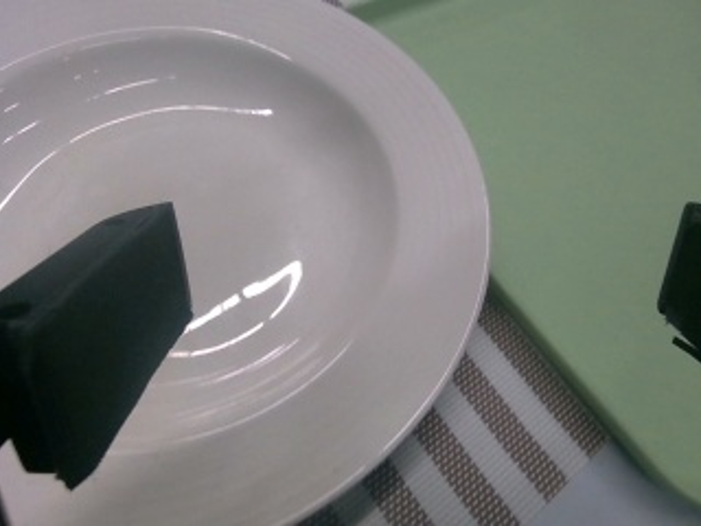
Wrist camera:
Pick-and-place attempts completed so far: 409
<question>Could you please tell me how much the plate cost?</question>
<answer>I can't tell the plate's price from this photo.</answer>
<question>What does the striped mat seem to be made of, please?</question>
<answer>It seems to be made of a woven material.</answer>
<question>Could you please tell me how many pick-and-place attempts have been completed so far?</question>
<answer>So far, 409 pick-and-place attempts have been completed.</answer>
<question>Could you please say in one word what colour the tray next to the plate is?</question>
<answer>Green</answer>
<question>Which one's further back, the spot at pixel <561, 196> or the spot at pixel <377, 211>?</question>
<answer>Looks like the spot at pixel <561, 196>.</answer>
